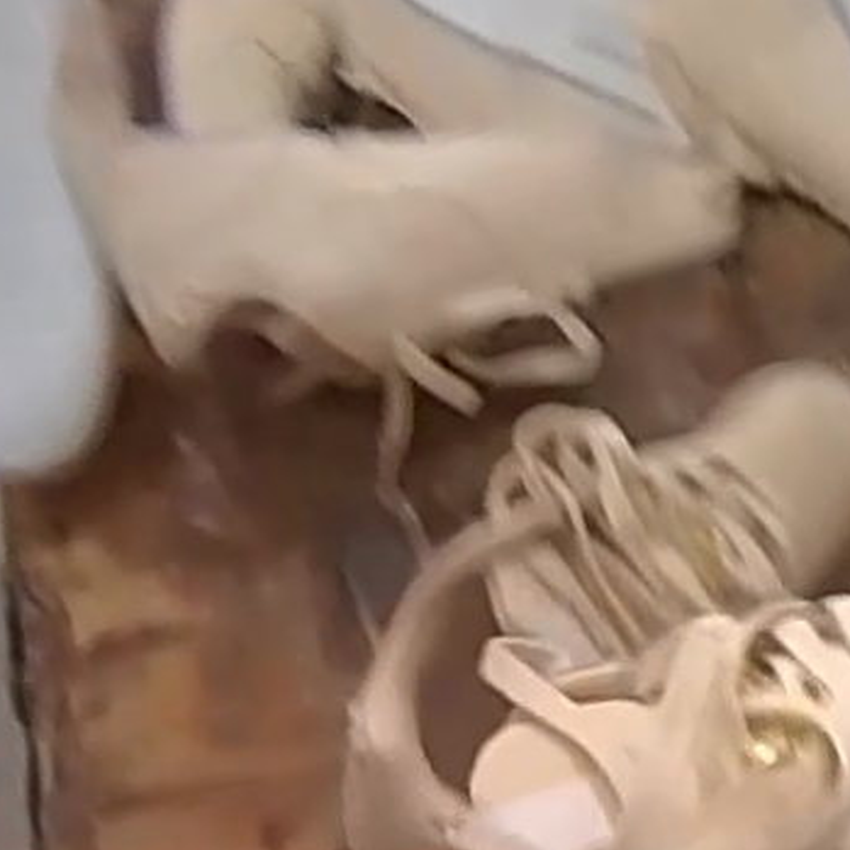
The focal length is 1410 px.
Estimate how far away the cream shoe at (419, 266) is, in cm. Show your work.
Edge pixels: (109, 235), (736, 235)
Physical size across the view ≈ 24.2 cm
Size in pixels = 736 - 109 = 627 px
Distance = focal length * physical size / size in pixels = 1410 * 24.2 / 627 = 54.4 cm
